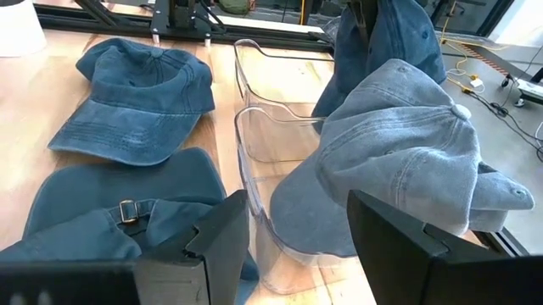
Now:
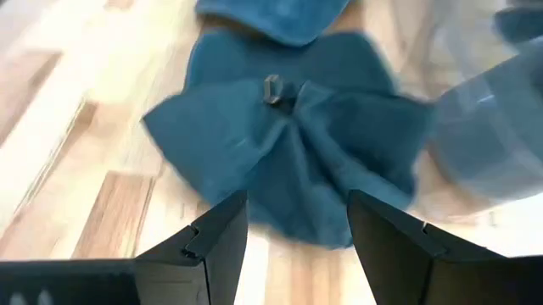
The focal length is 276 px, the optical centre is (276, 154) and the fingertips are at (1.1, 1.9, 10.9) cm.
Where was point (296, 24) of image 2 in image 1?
[149, 149]
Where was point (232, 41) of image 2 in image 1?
[86, 171]
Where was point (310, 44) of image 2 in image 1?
[164, 162]
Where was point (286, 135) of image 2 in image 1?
[131, 254]
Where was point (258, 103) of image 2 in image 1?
[107, 231]
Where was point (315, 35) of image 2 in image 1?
[167, 154]
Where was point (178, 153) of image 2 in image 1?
out of view
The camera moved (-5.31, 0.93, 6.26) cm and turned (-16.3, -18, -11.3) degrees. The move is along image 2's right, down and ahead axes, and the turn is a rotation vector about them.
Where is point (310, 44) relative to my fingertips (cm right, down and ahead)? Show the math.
Same point in image 1: (164, 162)
Lens distortion: small
Corrected for the turn = (164, 162) rotated by (16.3, 18, 11.3) degrees = (262, 71)
Shift in x = 262 - 310 = -48 px
Pixels from centre = 262 - 276 = -14 px
Depth = (focal length * move right - pixels from centre * move ahead) / shift = (276 * (-5.31) - (-14) * 6.26) / (-48) = (-1465.56 - (-87.64)) / (-48) = -1377.92 / (-48) = 28.7 cm
Right of the camera = (x - centre x) * depth / focal length = (310 - 276) * 28.7 / 276 = 3.5 cm
Down from the camera = (y - centre y) * depth / focal length = (44 - 154) * 28.7 / 276 = -11.4 cm
Offset = (right, down, depth) - fingertips = (3.5, -11.4, 28.7) - (1.1, 1.9, 10.9) = (2.4, -13.3, 17.8) cm
Between the fingers? no
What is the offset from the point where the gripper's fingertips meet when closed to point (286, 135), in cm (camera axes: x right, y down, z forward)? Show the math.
Same point in image 1: (131, 254)
Lens distortion: small
Corrected for the turn = (131, 254) rotated by (16.3, 18, 11.3) degrees = (226, 148)
Shift in x = 226 - 286 = -60 px
Pixels from centre = 226 - 276 = -50 px
Depth = (focal length * move right - pixels from centre * move ahead) / shift = (276 * (-5.31) - (-50) * 6.26) / (-60) = (-1465.56 - (-313)) / (-60) = -1152.56 / (-60) = 19.2 cm
Right of the camera = (x - centre x) * depth / focal length = (286 - 276) * 19.2 / 276 = 0.7 cm
Down from the camera = (y - centre y) * depth / focal length = (135 - 154) * 19.2 / 276 = -1.3 cm
Offset = (right, down, depth) - fingertips = (0.7, -1.3, 19.2) - (1.1, 1.9, 10.9) = (-0.4, -3.2, 8.3) cm
Between the fingers? no
